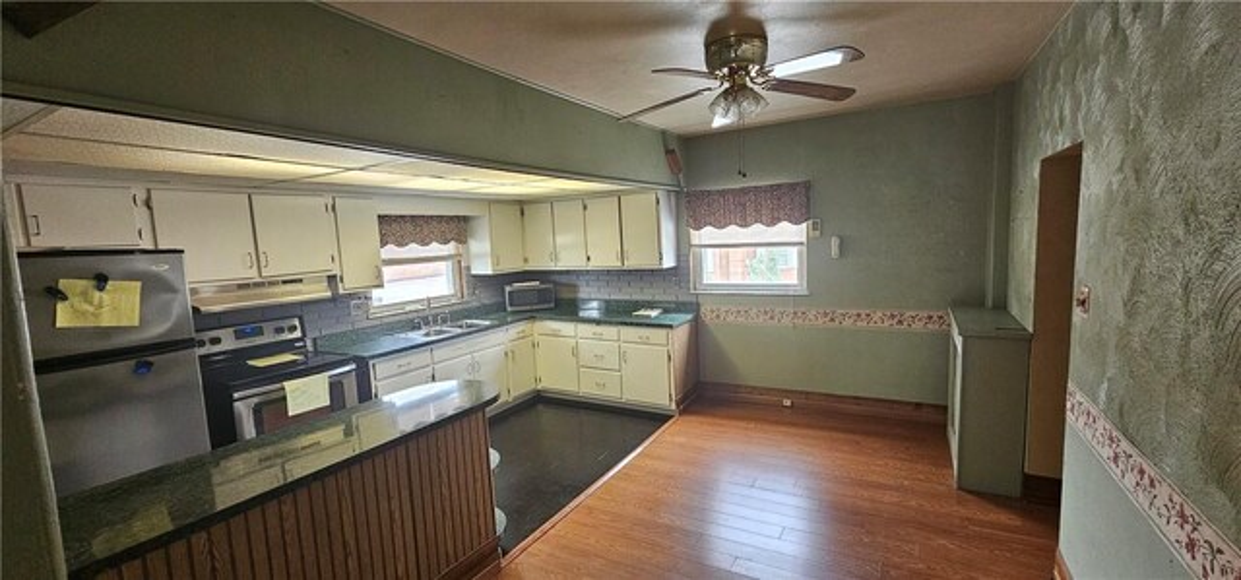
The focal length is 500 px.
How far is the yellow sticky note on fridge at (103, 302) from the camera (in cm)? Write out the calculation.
Edge pixels: (55, 303), (141, 303)
Real size ≈ 36.0 cm
Size in the image = 141 − 55 = 86 px
Distance = focal length × real size / size in the image = 500 × 36.0 / 86 = 209.3 cm
